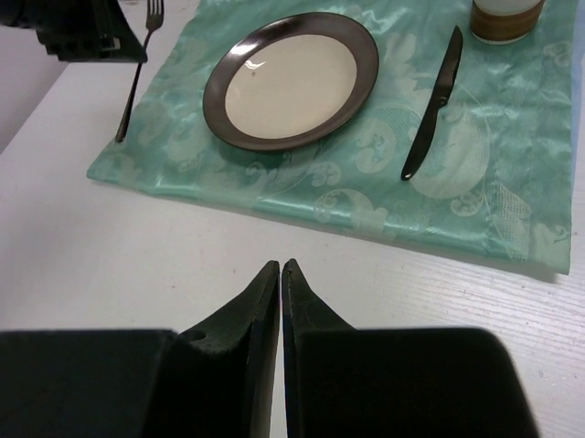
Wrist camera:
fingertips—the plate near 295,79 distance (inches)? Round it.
14 inches.
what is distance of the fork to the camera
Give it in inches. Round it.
14 inches.
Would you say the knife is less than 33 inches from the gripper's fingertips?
Yes.
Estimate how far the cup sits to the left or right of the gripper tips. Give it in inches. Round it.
Right: 9 inches.
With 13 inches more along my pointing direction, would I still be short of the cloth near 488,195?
No.
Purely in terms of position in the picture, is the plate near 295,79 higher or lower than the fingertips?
Higher.
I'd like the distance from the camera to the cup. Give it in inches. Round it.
15 inches.
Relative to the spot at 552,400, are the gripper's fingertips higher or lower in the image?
Higher.
